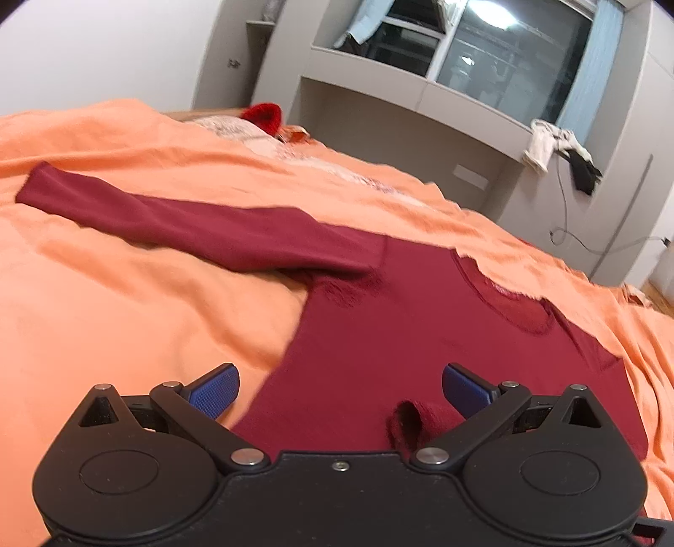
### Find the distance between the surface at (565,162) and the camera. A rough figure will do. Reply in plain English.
Its depth is about 131 centimetres.

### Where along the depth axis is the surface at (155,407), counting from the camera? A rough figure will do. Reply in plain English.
8 centimetres.

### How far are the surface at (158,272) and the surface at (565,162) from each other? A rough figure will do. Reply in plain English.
189 centimetres

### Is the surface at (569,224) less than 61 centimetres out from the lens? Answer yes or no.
No

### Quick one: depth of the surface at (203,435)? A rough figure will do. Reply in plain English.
7 centimetres.

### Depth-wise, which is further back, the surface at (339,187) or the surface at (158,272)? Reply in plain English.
The farther one is the surface at (339,187).

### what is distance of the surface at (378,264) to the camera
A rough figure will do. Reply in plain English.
The camera is 35 centimetres from the surface at (378,264).

